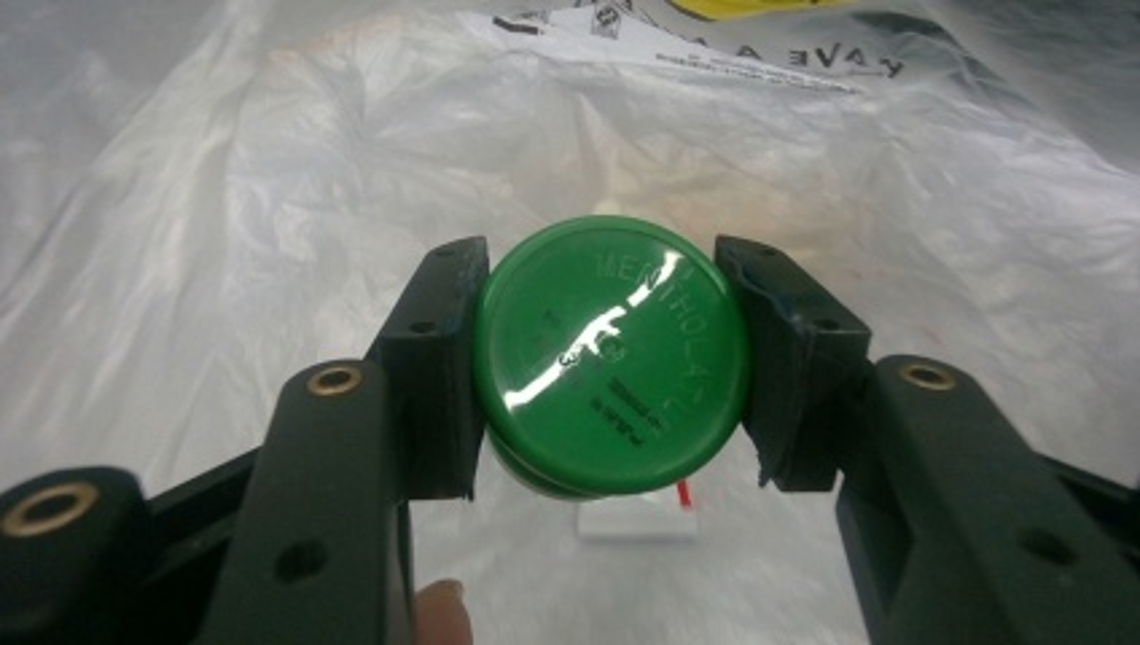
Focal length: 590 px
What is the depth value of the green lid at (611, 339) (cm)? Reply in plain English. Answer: The distance between the lens and the green lid at (611, 339) is 7.7 cm.
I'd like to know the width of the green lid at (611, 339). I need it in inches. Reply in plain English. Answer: From the image, the width of the green lid at (611, 339) is estimated at 1.4 in.
